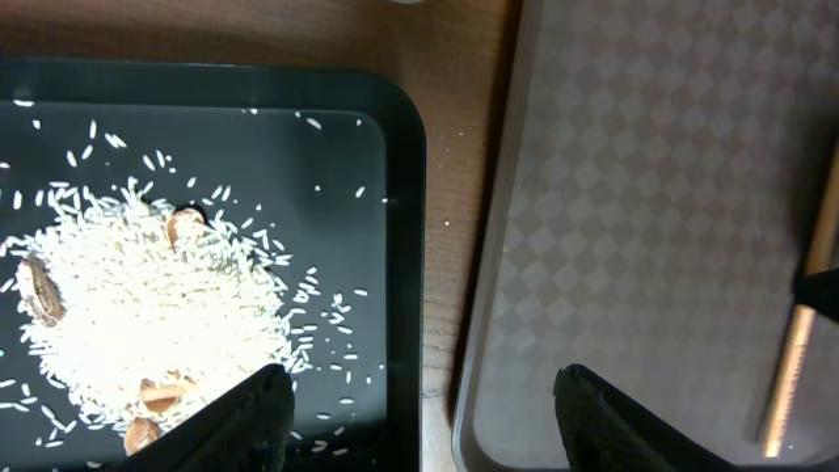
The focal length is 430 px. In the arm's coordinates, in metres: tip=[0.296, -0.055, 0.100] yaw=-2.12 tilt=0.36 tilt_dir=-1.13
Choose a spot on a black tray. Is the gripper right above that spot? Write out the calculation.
Black tray: pixel (176, 106)
Where the gripper would land: (374, 274)
Offset right in the image ≈ -0.079 m
Offset up in the image ≈ 0.072 m
Image right, in the arm's axes = (cos(yaw), sin(yaw)) = (cos(-2.12), sin(-2.12)) = (-0.522, -0.853)
Image up, in the arm's axes = (-sin(yaw), cos(yaw)) = (0.853, -0.522)
Move = offset right · image right + offset up · image up = -0.079 · (-0.522, -0.853) + 0.072 · (0.853, -0.522) = (0.103, 0.030) m
New position = tip + move = (0.296, -0.055) + (0.103, 0.030) = (0.399, -0.025) m
Distance to move = √(0.103² + 0.030²) = 0.107 m
Lined up (within 0.02 m)? 0.107 ≥ 0.02, so no
